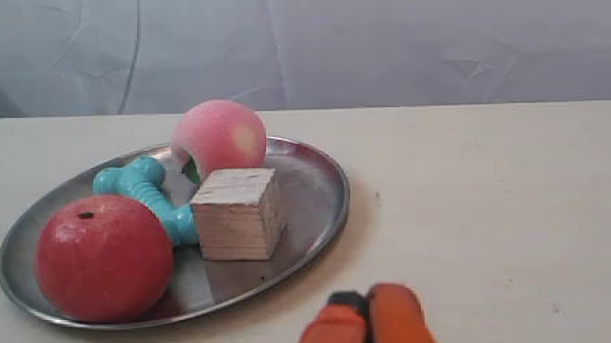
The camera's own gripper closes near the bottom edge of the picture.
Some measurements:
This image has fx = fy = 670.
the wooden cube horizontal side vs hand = left
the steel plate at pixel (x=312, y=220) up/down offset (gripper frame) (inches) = down by 6
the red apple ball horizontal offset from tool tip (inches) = left by 6
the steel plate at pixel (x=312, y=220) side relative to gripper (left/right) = left
